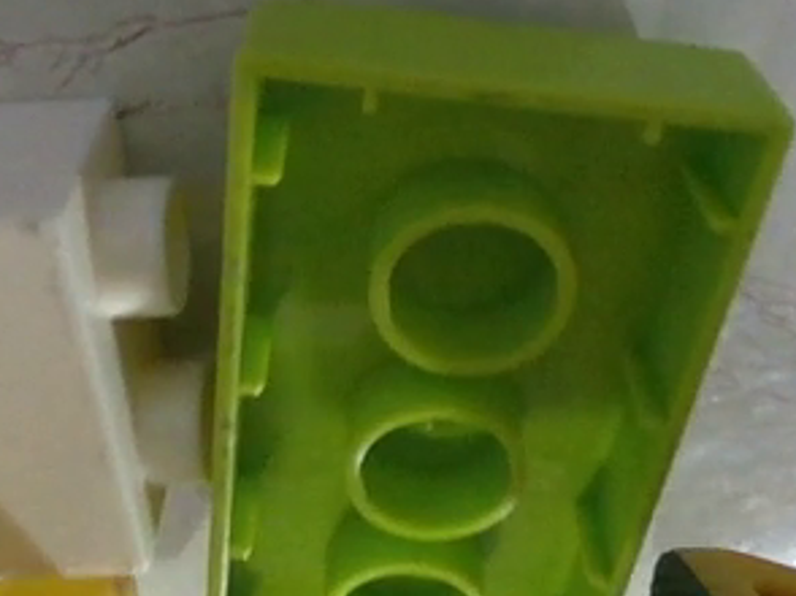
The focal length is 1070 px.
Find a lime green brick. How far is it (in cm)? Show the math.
Location: (491, 226)
Edge pixels: (219, 365), (689, 404)
Span in pixels = √((689 - 219)² + (404 - 365)²) = 472 px
True span ≈ 3.1 cm
Depth = focal length · true span / span in pixels = 1070 · 3.1 / 472 = 7.0 cm
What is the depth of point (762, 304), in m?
0.084
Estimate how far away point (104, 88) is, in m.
0.074
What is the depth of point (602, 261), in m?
0.071
